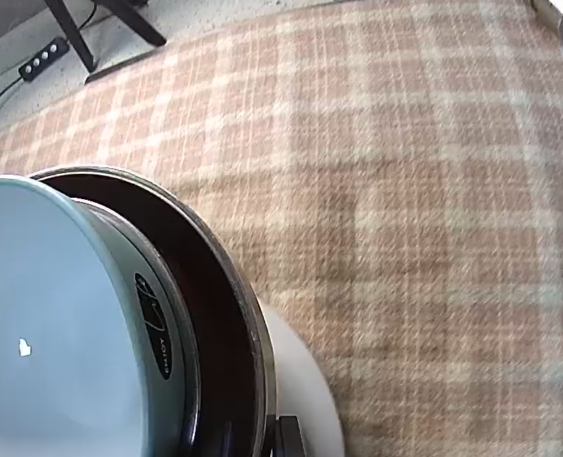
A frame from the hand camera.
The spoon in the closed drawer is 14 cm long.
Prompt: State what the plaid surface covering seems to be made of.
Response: It seems to be made of woven fabric.

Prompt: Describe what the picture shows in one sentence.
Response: A stack of round dishes with a pale blue one on top sits on a brown and cream checked cloth, with a power strip on the floor in the background.

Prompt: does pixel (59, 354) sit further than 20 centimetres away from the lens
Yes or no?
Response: no

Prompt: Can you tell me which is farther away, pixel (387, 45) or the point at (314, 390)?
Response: pixel (387, 45)

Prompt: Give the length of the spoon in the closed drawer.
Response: 14 cm

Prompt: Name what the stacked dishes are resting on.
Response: a checked cloth

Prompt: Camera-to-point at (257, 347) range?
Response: ~11.5 centimetres

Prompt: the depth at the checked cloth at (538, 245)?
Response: ~20.3 centimetres

